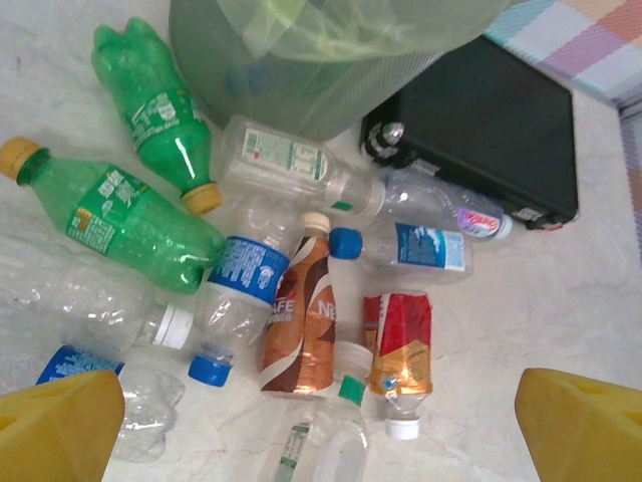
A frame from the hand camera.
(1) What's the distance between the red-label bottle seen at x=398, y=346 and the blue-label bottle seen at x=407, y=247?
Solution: 93 millimeters
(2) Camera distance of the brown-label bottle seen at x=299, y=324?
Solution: 313 millimeters
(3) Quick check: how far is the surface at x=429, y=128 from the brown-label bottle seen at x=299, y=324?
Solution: 249 millimeters
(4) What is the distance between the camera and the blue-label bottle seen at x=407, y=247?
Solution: 376 millimeters
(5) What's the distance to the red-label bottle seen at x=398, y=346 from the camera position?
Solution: 352 millimeters
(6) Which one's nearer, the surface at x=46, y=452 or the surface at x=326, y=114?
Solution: the surface at x=46, y=452
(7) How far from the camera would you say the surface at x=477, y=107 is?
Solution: 454 millimeters
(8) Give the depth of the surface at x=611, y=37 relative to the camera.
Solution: 629 millimeters
